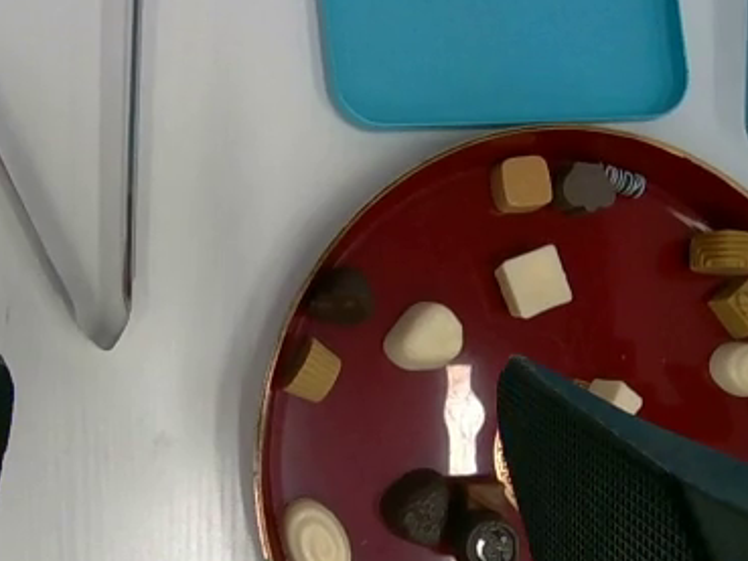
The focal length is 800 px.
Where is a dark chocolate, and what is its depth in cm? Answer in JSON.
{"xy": [339, 298], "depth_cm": 33.6}
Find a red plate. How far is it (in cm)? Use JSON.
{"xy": [428, 242], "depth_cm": 37.1}
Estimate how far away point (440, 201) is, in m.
0.37
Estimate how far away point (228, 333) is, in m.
0.35
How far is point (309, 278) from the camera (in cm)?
33.3
